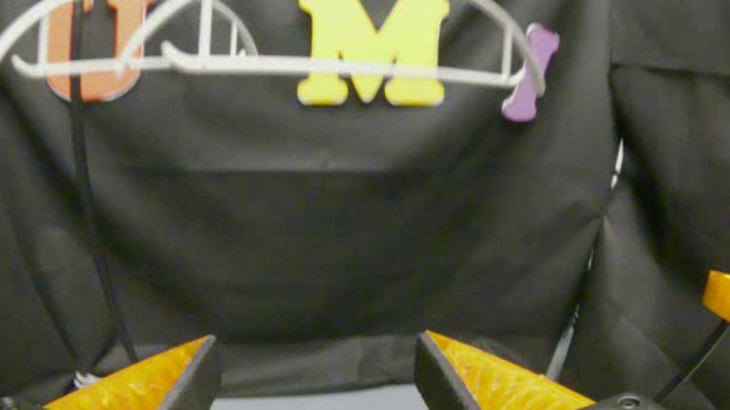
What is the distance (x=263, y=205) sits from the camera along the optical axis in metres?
0.844

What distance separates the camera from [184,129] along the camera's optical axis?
2.452ft

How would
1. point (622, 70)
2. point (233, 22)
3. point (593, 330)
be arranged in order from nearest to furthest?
point (233, 22), point (622, 70), point (593, 330)

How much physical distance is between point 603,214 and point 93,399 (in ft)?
3.889

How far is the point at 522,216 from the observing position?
0.968 m

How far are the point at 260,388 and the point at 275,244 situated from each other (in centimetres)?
49.9

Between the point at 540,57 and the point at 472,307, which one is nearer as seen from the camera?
the point at 540,57

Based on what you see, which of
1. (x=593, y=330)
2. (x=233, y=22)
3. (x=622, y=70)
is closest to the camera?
(x=233, y=22)

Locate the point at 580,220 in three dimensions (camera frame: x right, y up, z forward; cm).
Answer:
(60.8, -6.0, 99.7)

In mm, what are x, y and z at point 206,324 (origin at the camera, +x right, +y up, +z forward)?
(-413, -371, 957)

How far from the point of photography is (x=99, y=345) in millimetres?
944

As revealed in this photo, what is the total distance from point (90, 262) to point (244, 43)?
2.401ft

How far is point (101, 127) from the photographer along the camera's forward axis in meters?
0.699

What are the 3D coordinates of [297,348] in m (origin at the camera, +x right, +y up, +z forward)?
(-0.184, -0.466, 1.053)

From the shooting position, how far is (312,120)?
0.793 metres

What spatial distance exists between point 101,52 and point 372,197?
2.314 ft

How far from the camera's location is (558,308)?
3.539 ft

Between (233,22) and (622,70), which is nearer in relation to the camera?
(233,22)

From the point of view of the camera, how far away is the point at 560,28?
0.797 meters

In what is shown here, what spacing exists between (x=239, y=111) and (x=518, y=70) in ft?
2.057

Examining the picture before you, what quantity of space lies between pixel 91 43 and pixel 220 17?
0.966ft

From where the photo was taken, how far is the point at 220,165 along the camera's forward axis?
79.1 centimetres

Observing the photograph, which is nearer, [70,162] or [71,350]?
[70,162]
